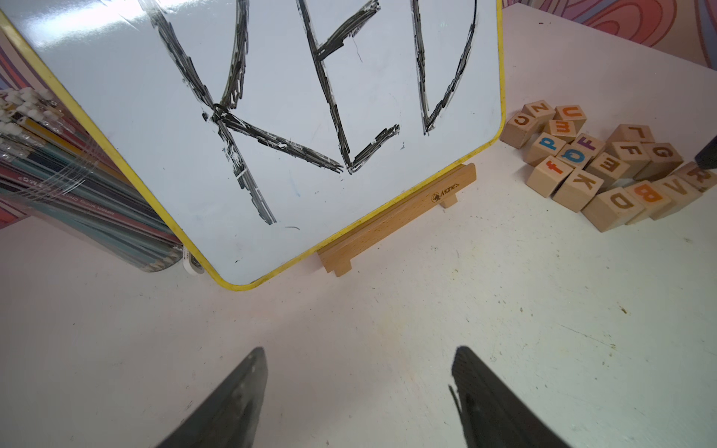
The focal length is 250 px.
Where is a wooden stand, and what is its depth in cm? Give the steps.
Position in the image: (396, 225)
Endpoints: (324, 266), (476, 174)
Size in pixels = √((476 - 324)² + (266 - 174)²) = 178 px
Physical size ≈ 18.7 cm
Distance = focal length · physical size / size in pixels = 250 · 18.7 / 178 = 26.3 cm
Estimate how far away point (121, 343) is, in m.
0.274
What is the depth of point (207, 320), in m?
0.275
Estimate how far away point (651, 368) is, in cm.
20.8
